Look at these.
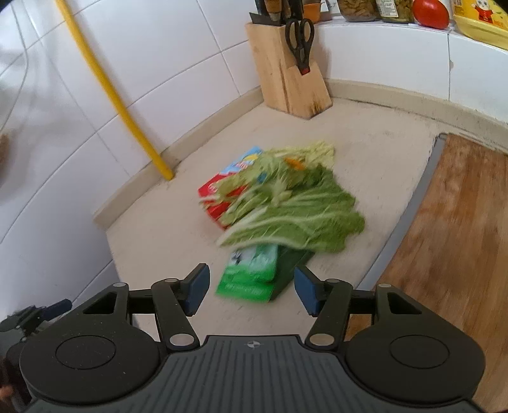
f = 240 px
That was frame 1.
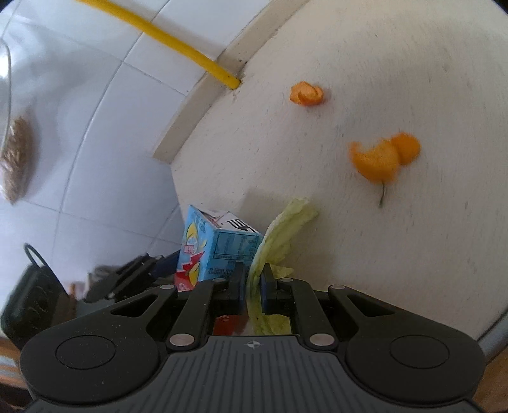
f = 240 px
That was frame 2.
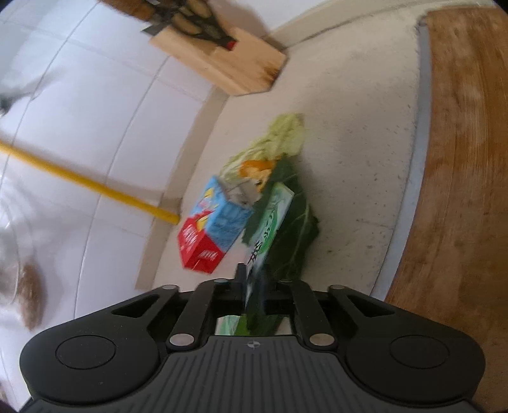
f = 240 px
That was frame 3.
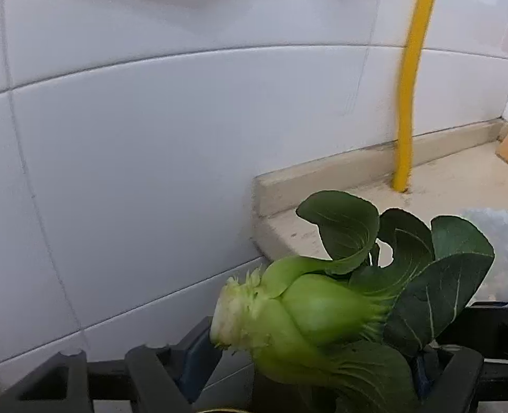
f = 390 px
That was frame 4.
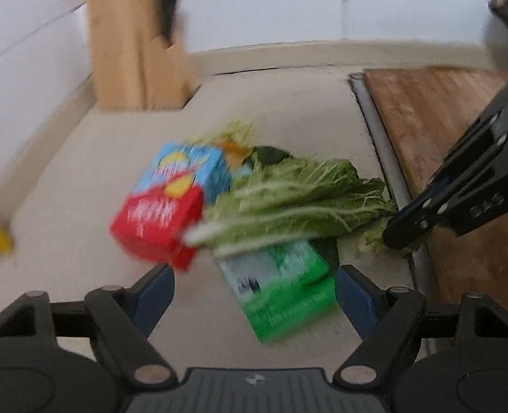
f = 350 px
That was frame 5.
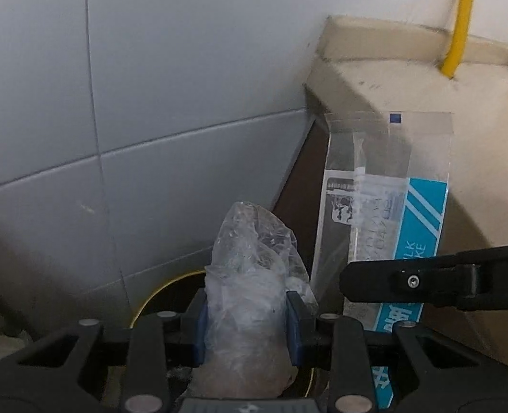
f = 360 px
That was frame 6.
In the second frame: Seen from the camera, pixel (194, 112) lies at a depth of 37.5 centimeters.
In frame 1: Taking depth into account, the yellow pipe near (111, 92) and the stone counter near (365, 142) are 45.8 centimeters apart.
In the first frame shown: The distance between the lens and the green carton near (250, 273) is 23.5 centimeters.
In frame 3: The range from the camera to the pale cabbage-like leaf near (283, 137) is 24.9 centimeters.
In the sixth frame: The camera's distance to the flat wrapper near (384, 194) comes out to 16.2 centimeters.
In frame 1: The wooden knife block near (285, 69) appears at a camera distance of 38.0 centimeters.
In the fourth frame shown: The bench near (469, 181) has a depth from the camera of 51.4 centimeters.
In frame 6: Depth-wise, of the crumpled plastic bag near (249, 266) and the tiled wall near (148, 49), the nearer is the crumpled plastic bag.
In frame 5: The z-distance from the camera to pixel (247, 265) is 27.1 centimeters.
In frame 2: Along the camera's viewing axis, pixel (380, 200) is 14.4 centimeters out.
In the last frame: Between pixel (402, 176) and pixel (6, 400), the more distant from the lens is pixel (402, 176).
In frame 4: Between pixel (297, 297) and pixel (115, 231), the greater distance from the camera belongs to pixel (115, 231).
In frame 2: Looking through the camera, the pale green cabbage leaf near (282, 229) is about 13.5 centimeters away.
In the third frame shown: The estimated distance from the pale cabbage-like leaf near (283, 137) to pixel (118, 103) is 37.7 centimeters.
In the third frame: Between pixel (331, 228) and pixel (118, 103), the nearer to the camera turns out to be pixel (331, 228).
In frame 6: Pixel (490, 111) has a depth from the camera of 36.5 centimeters.
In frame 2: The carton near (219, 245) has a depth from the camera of 15.4 centimeters.
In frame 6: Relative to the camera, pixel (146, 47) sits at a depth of 22.7 centimeters.
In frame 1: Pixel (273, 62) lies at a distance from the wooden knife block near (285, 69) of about 3.6 centimeters.
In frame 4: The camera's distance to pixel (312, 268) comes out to 12.6 centimeters.
